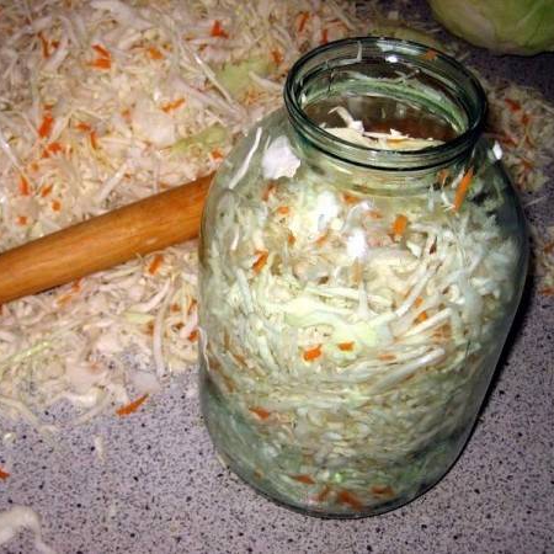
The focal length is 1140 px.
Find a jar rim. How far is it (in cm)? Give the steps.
Location: (411, 59)
Endpoints: (286, 86), (485, 118)
Size in pixels = sqrt((485 - 286)^2 + (118 - 86)^2) = 202 px
True size ≈ 8.7 cm
Depth = focal length * true size / size in pixels = 1140 * 8.7 / 202 = 49.1 cm
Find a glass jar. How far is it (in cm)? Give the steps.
Location: (358, 278)
Endpoints: (318, 515), (399, 42)
Size in pixels = sqrt((399 - 318)^2 + (515 - 42)^2) = 480 px
True size ≈ 21.7 cm
Depth = focal length * true size / size in pixels = 1140 * 21.7 / 480 = 51.5 cm
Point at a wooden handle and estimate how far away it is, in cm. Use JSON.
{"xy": [57, 256], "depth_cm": 64.9}
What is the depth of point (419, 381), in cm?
50.8
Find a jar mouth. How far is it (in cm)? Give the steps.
Location: (388, 86)
Endpoints: (287, 81), (484, 113)
Size in pixels = sqrt((484 - 287)^2 + (113 - 81)^2) = 200 px
True size ≈ 9.1 cm
Depth = focal length * true size / size in pixels = 1140 * 9.1 / 200 = 51.9 cm
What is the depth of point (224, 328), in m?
0.537
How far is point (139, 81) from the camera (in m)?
0.719
